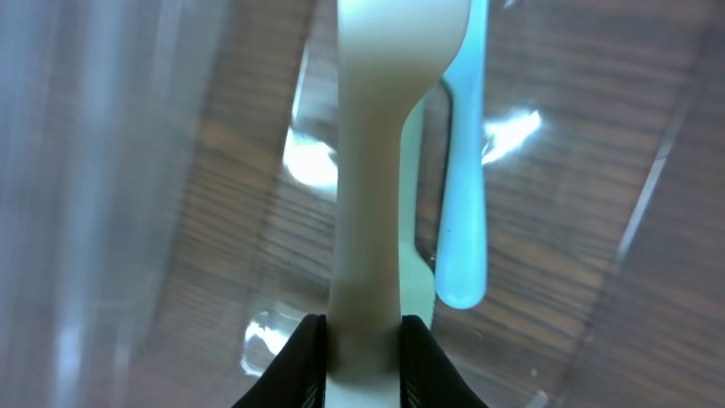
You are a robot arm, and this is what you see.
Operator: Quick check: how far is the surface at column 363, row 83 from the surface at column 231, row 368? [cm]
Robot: 16.6 cm.
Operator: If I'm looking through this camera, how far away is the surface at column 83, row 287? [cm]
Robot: 19.7 cm.
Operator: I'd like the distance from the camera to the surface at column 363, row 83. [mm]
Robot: 112 mm.
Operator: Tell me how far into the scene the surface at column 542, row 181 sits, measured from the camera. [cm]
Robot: 16.4 cm.
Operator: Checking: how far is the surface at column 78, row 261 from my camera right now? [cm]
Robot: 19.5 cm.
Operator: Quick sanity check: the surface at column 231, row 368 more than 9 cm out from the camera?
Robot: Yep.
